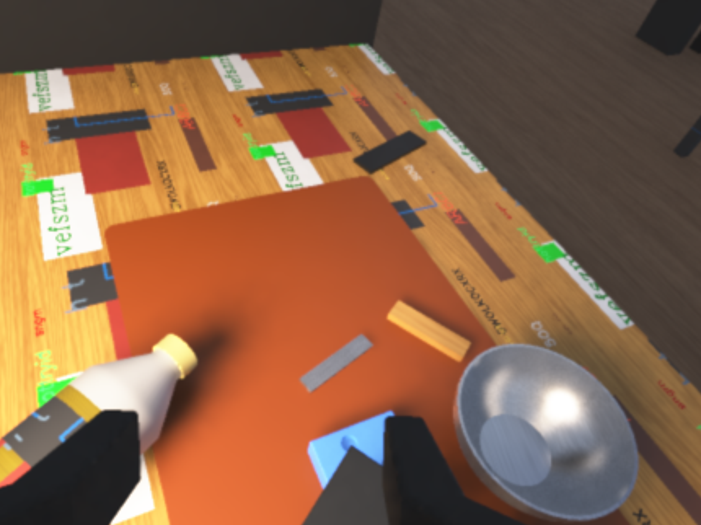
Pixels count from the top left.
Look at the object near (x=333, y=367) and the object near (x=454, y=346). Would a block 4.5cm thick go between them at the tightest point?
No.
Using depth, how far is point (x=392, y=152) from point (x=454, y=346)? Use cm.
27.3
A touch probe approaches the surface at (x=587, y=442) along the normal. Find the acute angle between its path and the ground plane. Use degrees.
39
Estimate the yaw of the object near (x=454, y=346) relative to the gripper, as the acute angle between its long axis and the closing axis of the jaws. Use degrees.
32
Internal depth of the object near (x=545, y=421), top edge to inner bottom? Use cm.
4.9
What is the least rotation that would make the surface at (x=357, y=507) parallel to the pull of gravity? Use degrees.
90
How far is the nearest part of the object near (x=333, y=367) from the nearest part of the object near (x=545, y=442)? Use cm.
8.0
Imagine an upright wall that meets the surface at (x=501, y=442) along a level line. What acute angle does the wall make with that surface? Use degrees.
90
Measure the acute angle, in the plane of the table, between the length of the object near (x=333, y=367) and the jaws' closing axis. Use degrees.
43
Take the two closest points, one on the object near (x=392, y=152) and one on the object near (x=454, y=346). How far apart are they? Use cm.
18.8
